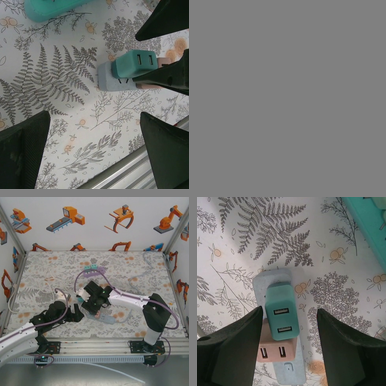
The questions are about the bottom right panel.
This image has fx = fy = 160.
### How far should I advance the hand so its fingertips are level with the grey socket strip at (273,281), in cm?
Estimated 3.5 centimeters.

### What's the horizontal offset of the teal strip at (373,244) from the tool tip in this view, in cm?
Close to 8.0 centimeters right.

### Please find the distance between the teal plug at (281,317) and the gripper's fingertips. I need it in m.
Around 0.020 meters, I'd say.

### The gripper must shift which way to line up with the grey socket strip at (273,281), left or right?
The answer is left.

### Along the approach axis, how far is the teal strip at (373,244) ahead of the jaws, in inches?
The teal strip at (373,244) is 1.8 inches ahead.

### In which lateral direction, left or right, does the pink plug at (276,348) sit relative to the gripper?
For the pink plug at (276,348), it's left.

